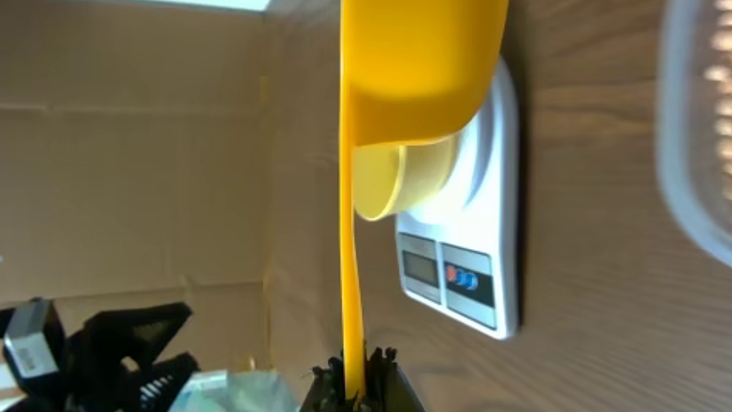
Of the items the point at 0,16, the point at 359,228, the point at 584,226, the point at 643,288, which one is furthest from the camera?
the point at 0,16

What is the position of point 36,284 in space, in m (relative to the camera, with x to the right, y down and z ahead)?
(-0.664, 0.157, 0.971)

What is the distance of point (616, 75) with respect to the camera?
10.85 inches

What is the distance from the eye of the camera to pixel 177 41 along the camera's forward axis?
3.431ft

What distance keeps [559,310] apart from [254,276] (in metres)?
0.904

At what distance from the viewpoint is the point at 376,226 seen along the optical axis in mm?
574

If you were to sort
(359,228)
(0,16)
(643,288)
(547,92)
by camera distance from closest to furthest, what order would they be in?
(643,288), (547,92), (359,228), (0,16)

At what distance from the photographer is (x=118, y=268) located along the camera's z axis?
3.360 ft

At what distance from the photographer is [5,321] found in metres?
0.353

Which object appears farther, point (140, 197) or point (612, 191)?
point (140, 197)

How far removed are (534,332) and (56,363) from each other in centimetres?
33.9

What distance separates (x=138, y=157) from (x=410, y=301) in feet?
2.499

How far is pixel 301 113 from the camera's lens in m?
0.854

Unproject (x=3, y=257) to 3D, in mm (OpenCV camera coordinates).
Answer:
(-715, 102, 950)

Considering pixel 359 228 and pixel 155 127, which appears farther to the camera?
pixel 155 127

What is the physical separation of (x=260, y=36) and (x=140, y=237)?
0.508m

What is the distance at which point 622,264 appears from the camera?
0.898 feet

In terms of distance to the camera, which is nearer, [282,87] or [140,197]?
[282,87]

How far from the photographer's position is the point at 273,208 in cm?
107.0

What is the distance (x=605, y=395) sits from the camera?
0.931ft

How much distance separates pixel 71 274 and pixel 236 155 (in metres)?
0.418

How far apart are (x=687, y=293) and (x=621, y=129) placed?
0.090 metres

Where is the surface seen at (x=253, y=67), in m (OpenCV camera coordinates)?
(-0.250, -0.304, 1.107)
